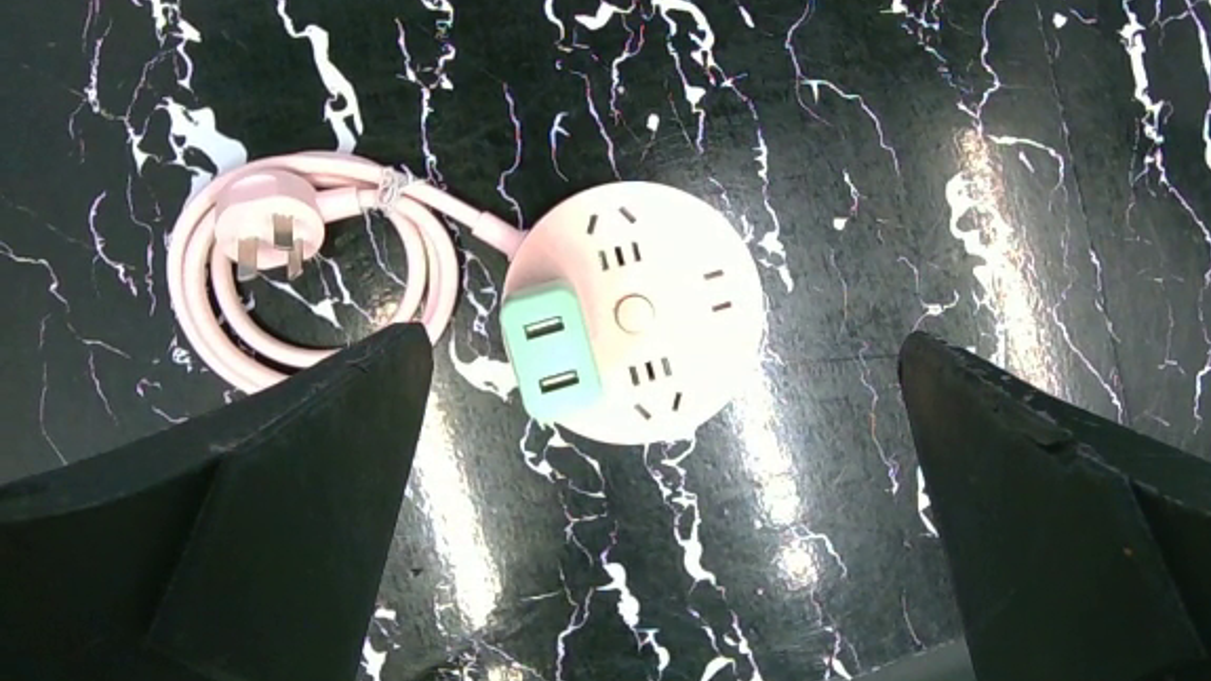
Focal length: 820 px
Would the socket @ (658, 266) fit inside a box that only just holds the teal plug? no
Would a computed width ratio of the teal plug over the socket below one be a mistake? no
